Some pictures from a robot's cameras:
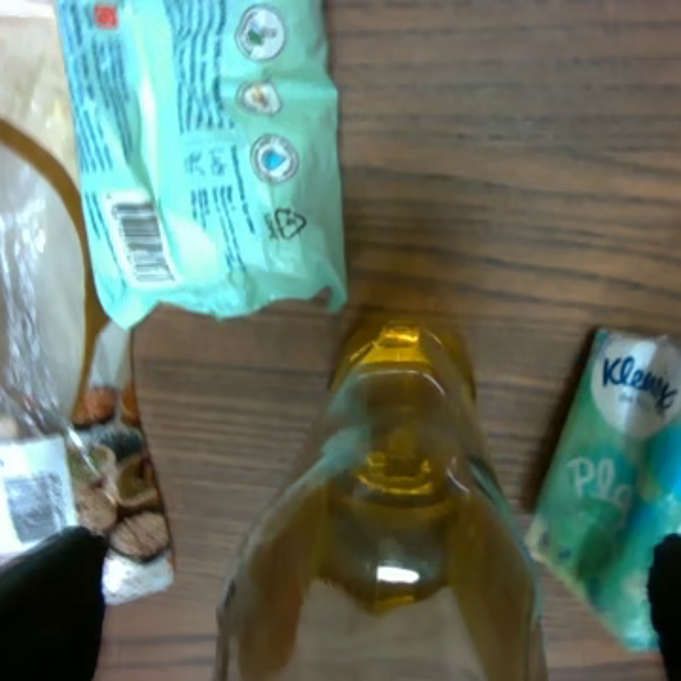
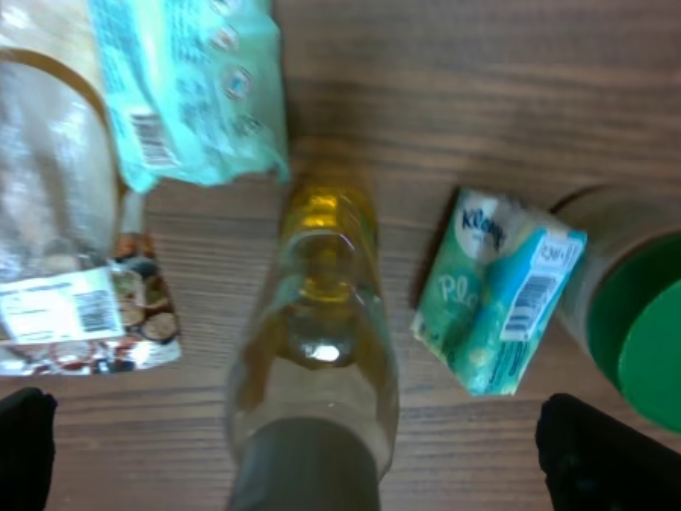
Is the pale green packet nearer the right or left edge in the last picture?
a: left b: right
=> a: left
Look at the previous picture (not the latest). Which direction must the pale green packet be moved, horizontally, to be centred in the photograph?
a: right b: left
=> a: right
